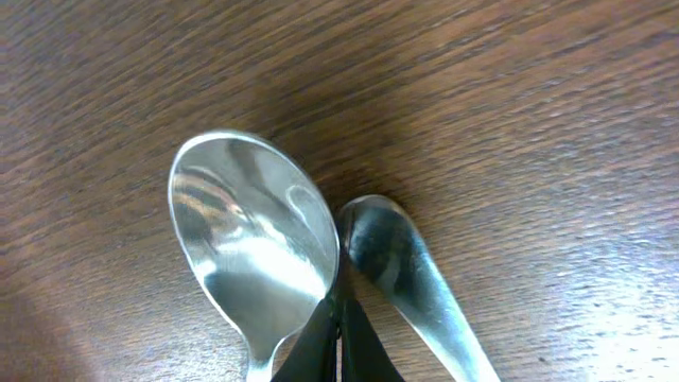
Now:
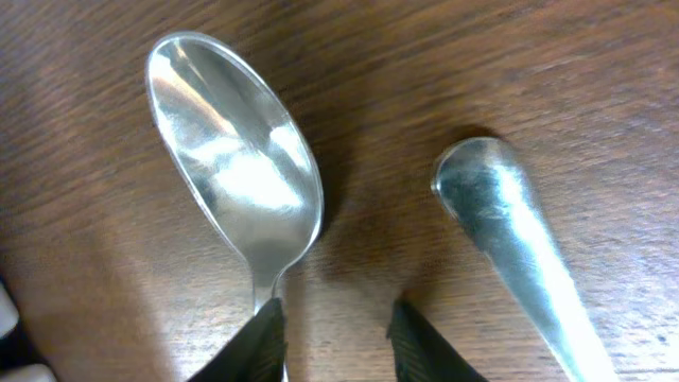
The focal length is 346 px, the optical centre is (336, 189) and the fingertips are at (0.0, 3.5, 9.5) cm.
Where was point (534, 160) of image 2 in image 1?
[416, 211]
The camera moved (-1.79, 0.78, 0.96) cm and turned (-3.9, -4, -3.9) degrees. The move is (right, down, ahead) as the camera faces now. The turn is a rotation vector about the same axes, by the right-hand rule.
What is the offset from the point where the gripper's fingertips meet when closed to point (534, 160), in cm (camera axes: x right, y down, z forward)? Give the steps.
Same point in image 1: (416, 211)
Lens distortion: small
Without the rotation = (416, 211) rotated by (3.9, 4, 3.9) degrees = (441, 194)
Parallax in x = 441 - 534 = -93 px
Pixels from centre = 441 - 336 = 105 px
Depth = (focal length * move right - pixels from centre * move ahead) / parallax = (346 * (-1.79) - 105 * 0.96) / (-93) = (-619.34 - 100.8) / (-93) = -720.14 / (-93) = 7.7 cm
Right of the camera = (x - centre x) * depth / focal length = (534 - 336) * 7.7 / 346 = 4.4 cm
Down from the camera = (y - centre y) * depth / focal length = (160 - 189) * 7.7 / 346 = -0.6 cm
From the fingertips = (right, down, depth) - fingertips = (4.4, -0.6, 7.7) - (0.0, 3.5, 9.5) = (4.4, -4.1, -1.8) cm
Between the fingers? no
